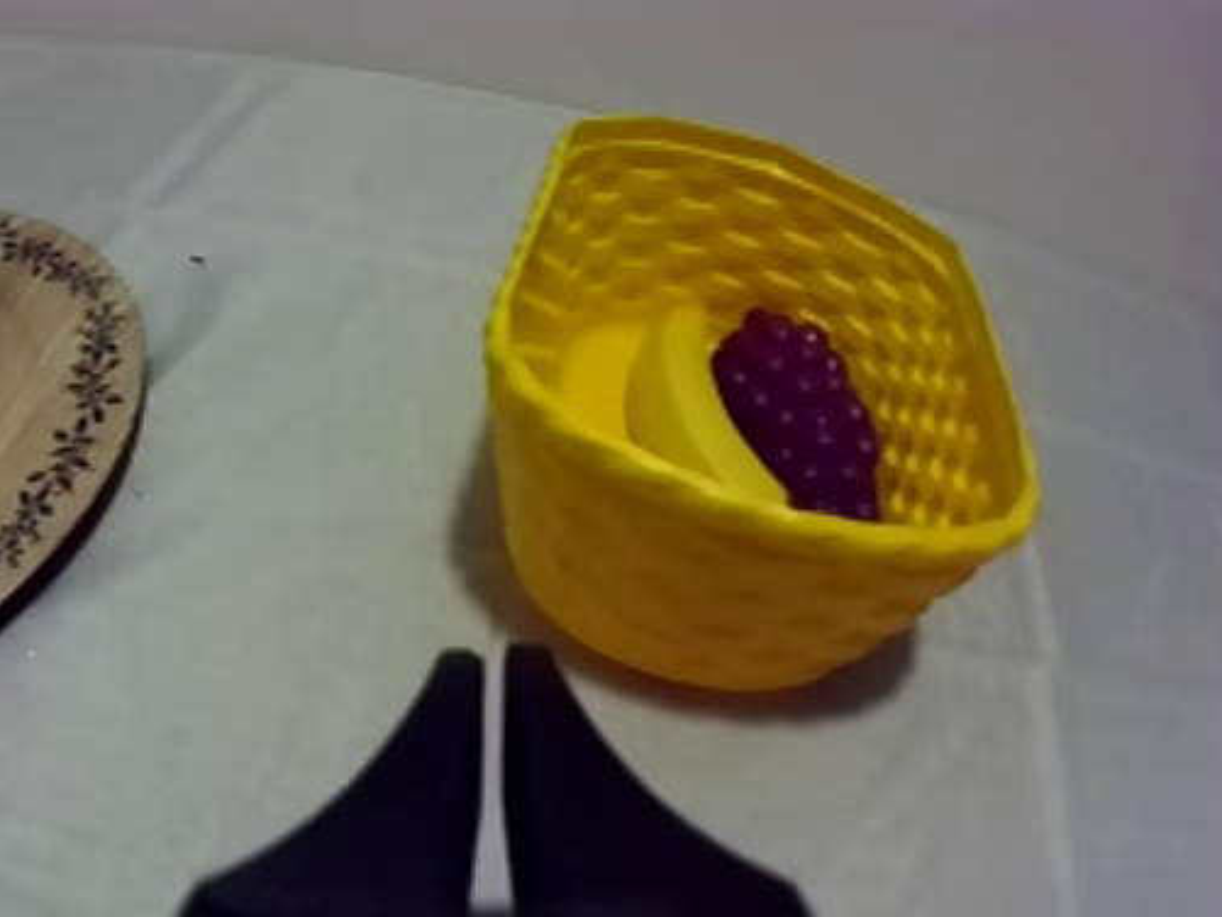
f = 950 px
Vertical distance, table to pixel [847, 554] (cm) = 10
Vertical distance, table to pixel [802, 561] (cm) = 9
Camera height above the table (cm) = 27
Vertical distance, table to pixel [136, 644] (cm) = 0
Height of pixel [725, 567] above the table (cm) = 8
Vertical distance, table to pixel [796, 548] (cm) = 10
